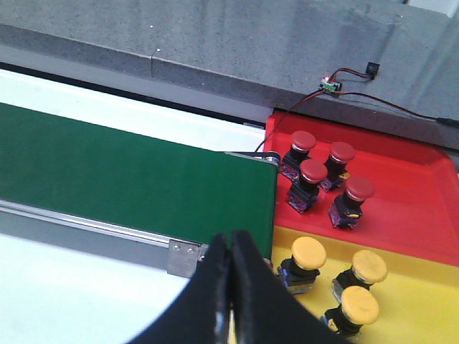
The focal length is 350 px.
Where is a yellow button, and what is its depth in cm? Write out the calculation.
Pixel: (308, 251)
Endpoints: (302, 236), (314, 268)
Span in pixels = √((314 − 302)² + (268 − 236)²) = 34 px
True span ≈ 3.7 cm
Depth = focal length × true span ÷ span in pixels = 350 × 3.7 ÷ 34 = 38.1 cm
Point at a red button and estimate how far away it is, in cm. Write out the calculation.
Pixel: (303, 140)
Endpoints: (292, 140), (315, 140)
Span in pixels = 315 − 292 = 23 px
True span ≈ 3.5 cm
Depth = focal length × true span ÷ span in pixels = 350 × 3.5 ÷ 23 = 53.3 cm
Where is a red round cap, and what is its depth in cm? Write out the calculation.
Pixel: (314, 171)
Endpoints: (301, 164), (325, 177)
Span in pixels = √((325 − 301)² + (177 − 164)²) = 27 px
True span ≈ 3.6 cm
Depth = focal length × true span ÷ span in pixels = 350 × 3.6 ÷ 27 = 46.7 cm
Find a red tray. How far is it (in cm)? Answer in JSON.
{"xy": [410, 218], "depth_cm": 54.4}
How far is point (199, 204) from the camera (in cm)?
41.8
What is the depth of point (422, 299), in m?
0.444
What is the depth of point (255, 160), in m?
0.484
